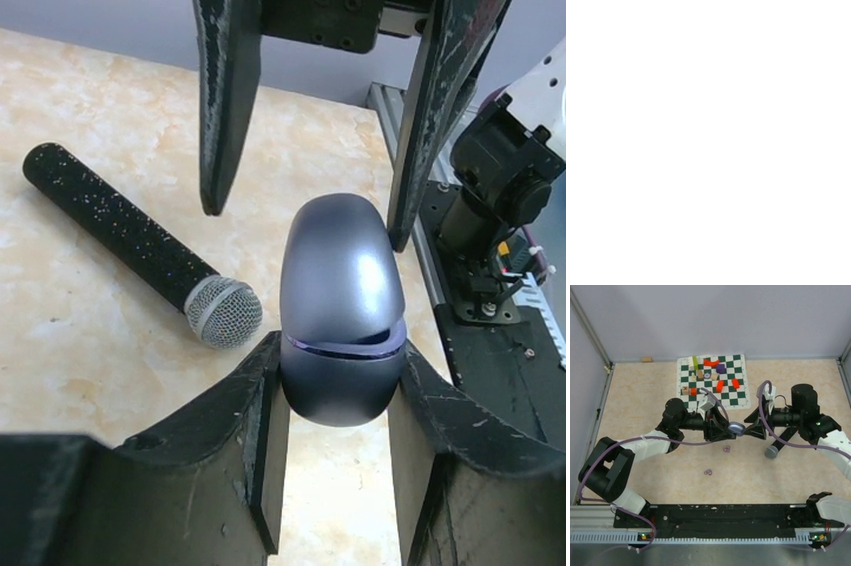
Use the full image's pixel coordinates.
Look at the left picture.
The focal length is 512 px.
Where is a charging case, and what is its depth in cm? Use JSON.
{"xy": [342, 301], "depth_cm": 10.9}
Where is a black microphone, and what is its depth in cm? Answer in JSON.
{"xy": [138, 248], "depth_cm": 37.2}
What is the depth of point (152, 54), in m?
0.640
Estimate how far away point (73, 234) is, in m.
0.401
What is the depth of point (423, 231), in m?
0.533
